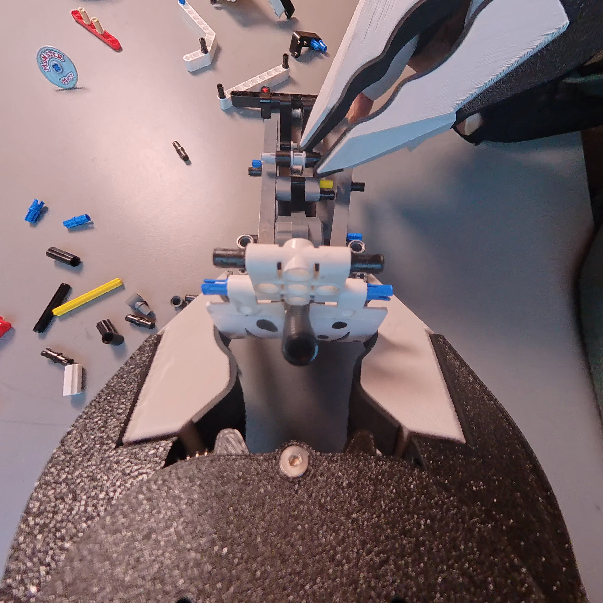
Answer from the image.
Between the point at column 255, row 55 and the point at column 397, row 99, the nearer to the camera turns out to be the point at column 397, row 99.
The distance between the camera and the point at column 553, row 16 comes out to 9.0 cm.
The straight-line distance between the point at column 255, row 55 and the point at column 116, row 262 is 22.2 cm.
